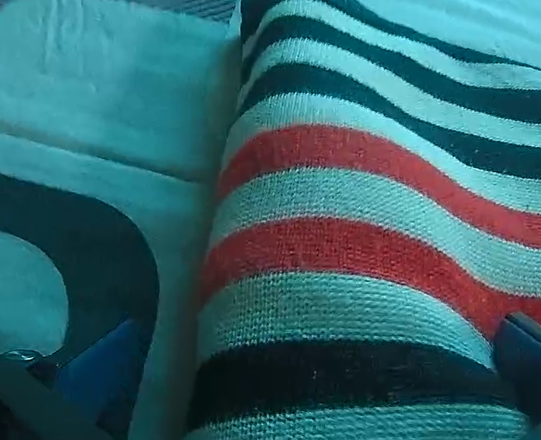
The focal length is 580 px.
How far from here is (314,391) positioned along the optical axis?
0.110 m

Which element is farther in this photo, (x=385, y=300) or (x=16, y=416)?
(x=385, y=300)

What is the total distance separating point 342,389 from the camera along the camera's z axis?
11.0 cm

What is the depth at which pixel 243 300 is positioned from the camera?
12.8 cm

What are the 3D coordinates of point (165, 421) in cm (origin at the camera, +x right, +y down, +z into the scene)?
(-3.1, 5.9, 16.1)

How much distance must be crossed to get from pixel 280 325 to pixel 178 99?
13.9cm

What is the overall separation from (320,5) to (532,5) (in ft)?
0.642

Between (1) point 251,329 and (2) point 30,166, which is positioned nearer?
(1) point 251,329

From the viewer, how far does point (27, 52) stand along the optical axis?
229 mm

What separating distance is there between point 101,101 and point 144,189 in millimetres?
46

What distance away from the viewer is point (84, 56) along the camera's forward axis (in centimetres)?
23.5

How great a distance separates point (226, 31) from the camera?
0.851 feet

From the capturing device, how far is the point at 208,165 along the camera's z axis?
0.220m

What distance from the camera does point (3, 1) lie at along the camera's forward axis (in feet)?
0.793

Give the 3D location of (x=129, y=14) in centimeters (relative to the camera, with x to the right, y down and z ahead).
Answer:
(-6.7, -9.4, 25.3)

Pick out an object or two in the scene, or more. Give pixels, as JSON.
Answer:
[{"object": "small knitted garment", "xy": [395, 205]}]

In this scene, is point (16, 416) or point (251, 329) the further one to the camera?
point (251, 329)

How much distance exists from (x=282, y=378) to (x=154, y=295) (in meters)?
0.083
